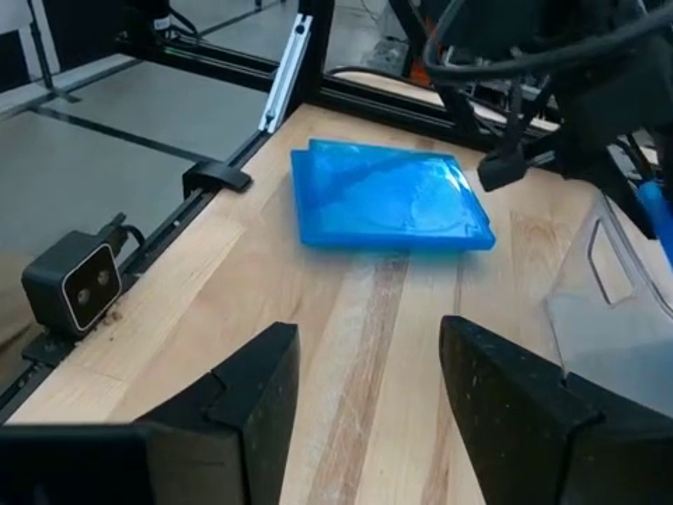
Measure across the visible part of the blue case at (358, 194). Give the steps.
Physical size ≈ 18.0 cm
Edges: (295, 193), (476, 197)
Size in the image = sqrt((476 - 295)^2 + (197 - 193)^2) = 181 px
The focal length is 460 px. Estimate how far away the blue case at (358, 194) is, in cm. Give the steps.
Depth = focal length * physical size / size in the image = 460 * 18.0 / 181 = 45.7 cm
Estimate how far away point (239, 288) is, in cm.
33.5
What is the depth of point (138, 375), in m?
0.268
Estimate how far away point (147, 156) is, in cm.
195.5
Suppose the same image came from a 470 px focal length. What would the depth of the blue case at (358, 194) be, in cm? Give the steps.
Depth = focal length * physical size / size in the image = 470 * 18.0 / 181 = 46.7 cm
